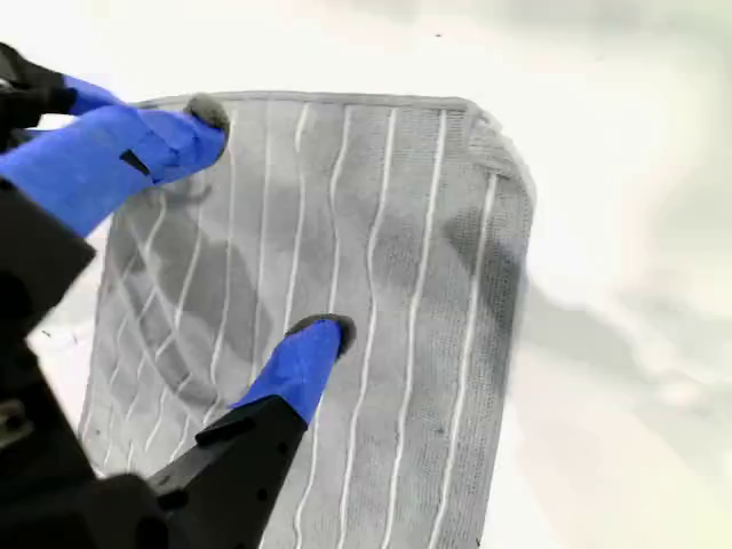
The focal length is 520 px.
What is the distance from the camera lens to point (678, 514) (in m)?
0.18
